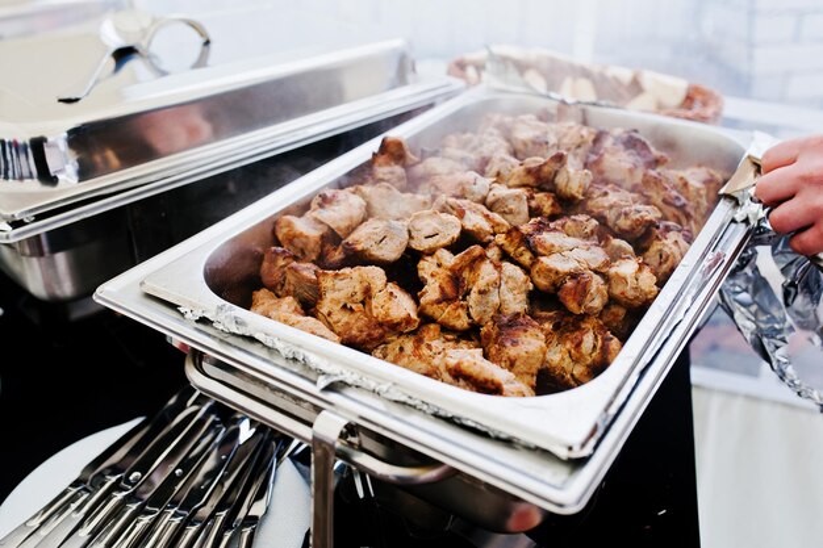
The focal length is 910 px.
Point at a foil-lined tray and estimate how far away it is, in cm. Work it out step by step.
Pixel: (416, 402)
Endpoints: (100, 297), (689, 329)
Apparent size = √((689 - 100)² + (329 - 297)²) = 590 px
Actual size ≈ 36.7 cm
Depth = focal length × actual size / apparent size = 910 × 36.7 / 590 = 56.6 cm
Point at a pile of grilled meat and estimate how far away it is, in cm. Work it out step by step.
Pixel: (492, 252)
Endpoints: (255, 292), (705, 217)
Apparent size = √((705 - 255)² + (292 - 217)²) = 456 px
Actual size ≈ 34.8 cm
Depth = focal length × actual size / apparent size = 910 × 34.8 / 456 = 69.4 cm
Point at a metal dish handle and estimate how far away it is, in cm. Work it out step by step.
Pixel: (306, 430)
Endpoints: (186, 372), (454, 475)
Apparent size = √((454 - 186)² + (475 - 372)²) = 287 px
Actual size ≈ 17.9 cm
Depth = focal length × actual size / apparent size = 910 × 17.9 / 287 = 56.8 cm
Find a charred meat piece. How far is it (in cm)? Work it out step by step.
Pixel: (467, 288)
Endpoints: (421, 280), (526, 292)
Apparent size = √((526 - 421)² + (292 - 280)²) = 106 px
Actual size ≈ 7.6 cm
Depth = focal length × actual size / apparent size = 910 × 7.6 / 106 = 65.2 cm
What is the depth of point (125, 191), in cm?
78.9
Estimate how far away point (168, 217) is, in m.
0.858
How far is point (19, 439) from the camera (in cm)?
80.8
